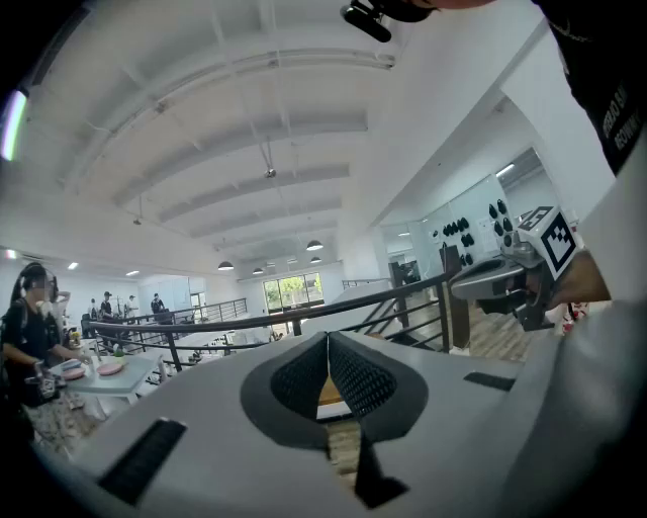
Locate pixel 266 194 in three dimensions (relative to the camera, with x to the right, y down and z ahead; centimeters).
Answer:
(-150.3, -164.2, 369.6)

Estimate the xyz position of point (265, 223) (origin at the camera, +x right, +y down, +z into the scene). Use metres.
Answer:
(-1.946, -1.146, 4.836)

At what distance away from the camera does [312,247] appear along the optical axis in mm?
4593

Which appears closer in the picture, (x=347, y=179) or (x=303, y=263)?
(x=347, y=179)

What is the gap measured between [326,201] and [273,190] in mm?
1684

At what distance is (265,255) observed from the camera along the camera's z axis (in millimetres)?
5948

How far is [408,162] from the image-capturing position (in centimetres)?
152.8

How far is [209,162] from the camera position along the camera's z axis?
2.185m

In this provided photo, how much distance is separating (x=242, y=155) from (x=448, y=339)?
13.426ft

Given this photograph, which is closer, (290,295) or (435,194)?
(435,194)

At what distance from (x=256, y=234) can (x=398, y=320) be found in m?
5.286

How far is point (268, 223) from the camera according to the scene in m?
4.881

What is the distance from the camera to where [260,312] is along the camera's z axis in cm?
621.7

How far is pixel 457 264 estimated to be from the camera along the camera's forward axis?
1.300 m

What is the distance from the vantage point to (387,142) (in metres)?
1.775

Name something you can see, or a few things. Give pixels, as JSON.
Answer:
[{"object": "wooden table", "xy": [327, 392]}]

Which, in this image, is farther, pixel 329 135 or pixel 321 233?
pixel 321 233

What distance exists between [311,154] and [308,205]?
189.5cm
